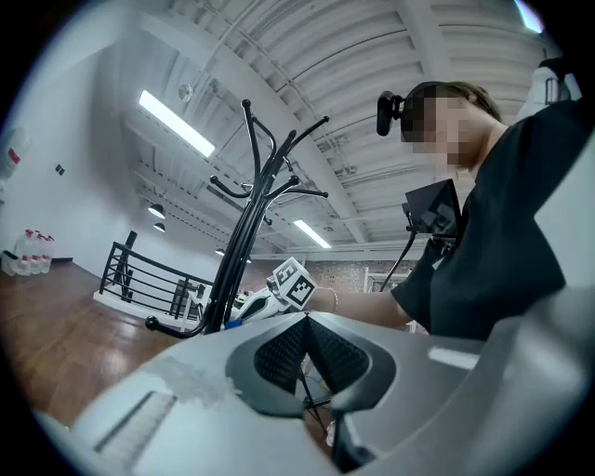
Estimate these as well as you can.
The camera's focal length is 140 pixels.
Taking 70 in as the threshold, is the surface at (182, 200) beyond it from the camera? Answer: Yes
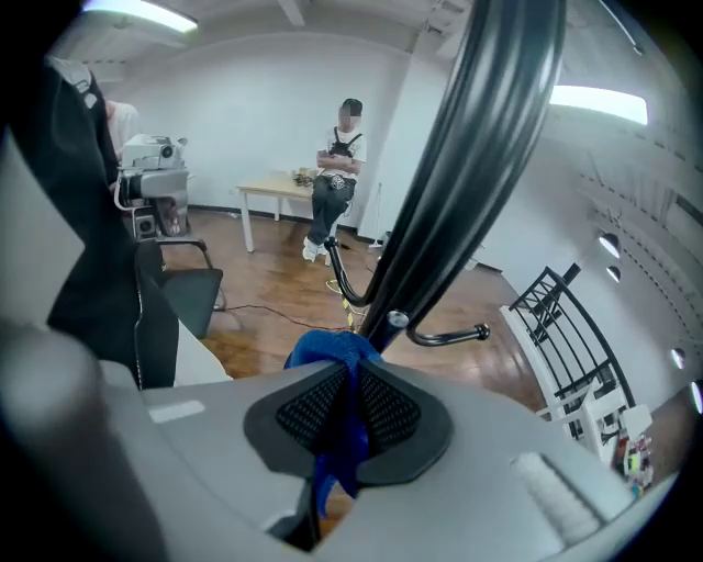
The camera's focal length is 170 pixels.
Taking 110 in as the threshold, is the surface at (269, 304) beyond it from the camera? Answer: No
